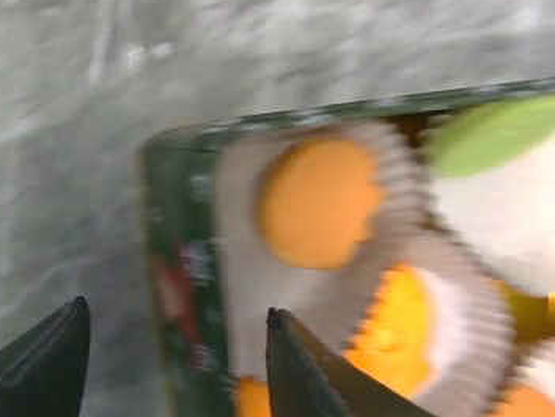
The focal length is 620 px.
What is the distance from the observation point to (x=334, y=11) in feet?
0.678

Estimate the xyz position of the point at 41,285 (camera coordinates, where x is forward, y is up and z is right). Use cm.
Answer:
(16.9, -2.2, -6.8)

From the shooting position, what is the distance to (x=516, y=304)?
0.805 ft

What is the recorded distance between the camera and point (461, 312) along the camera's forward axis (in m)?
0.216

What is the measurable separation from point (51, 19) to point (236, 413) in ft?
0.375

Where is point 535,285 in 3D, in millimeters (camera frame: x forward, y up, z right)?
(229, -28, 91)

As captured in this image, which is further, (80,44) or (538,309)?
(538,309)

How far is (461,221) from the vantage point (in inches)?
8.24

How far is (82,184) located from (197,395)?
68mm

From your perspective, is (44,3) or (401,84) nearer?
(44,3)

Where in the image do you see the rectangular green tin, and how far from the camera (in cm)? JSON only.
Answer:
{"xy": [181, 257], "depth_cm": 15.5}

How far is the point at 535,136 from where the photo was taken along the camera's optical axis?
0.213m

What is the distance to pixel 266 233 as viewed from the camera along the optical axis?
179 millimetres

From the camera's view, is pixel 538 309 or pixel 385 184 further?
pixel 538 309

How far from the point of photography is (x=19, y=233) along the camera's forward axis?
165 millimetres

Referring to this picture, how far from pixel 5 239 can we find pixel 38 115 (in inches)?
1.40

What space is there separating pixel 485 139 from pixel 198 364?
11.5 cm

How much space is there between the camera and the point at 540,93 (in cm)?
20.5
